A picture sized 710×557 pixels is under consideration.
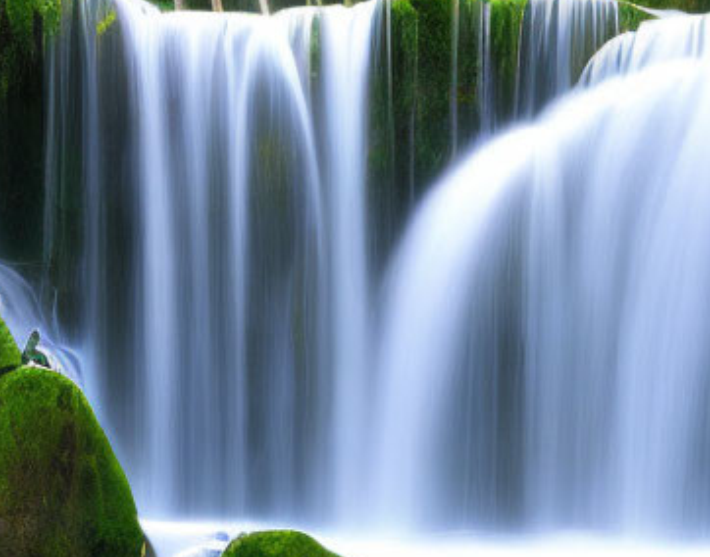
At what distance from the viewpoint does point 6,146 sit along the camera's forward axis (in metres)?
8.64

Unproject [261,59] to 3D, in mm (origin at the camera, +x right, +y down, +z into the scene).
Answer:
(-683, -1626, 9027)

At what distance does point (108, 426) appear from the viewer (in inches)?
328

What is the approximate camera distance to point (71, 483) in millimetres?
5231

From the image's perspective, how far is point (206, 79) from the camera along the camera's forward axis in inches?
353

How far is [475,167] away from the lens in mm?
8701

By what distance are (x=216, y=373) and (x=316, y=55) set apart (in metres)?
2.50

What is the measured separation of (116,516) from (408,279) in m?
3.73

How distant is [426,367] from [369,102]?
2091 millimetres

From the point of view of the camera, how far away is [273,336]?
28.3 feet

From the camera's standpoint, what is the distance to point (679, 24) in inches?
335

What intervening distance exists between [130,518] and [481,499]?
3218 mm

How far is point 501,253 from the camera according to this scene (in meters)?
8.23

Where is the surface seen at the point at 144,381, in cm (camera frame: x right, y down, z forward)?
(-147, 72, 855)

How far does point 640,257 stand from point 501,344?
1.10 meters

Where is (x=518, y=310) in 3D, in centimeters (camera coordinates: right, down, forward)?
(112, 22, 812)

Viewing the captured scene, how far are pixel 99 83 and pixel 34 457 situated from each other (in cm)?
422

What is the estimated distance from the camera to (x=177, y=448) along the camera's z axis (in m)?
8.38
